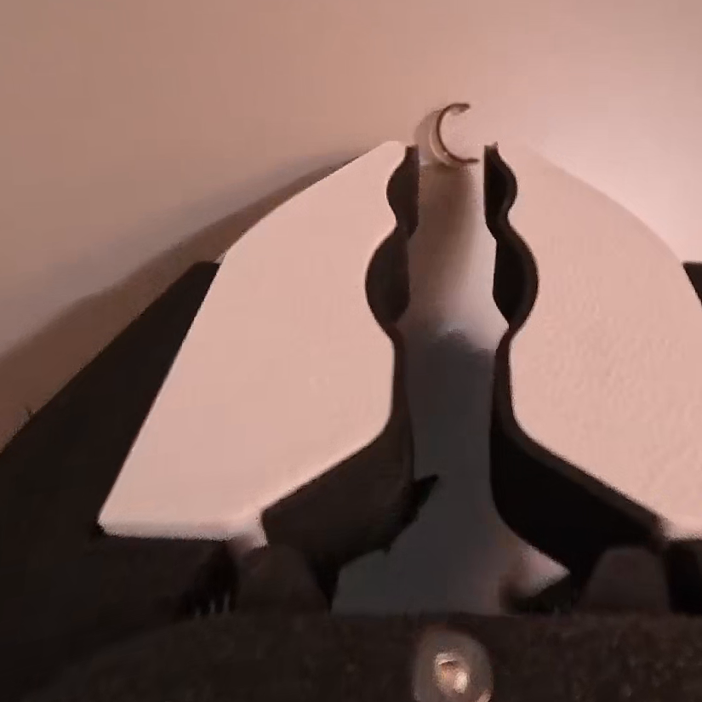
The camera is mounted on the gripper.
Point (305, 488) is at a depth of 0.07 m.
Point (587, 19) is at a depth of 0.14 m.
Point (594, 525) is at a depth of 0.07 m.
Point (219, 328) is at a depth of 0.09 m.
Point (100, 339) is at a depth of 0.14 m.
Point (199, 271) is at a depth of 0.10 m.
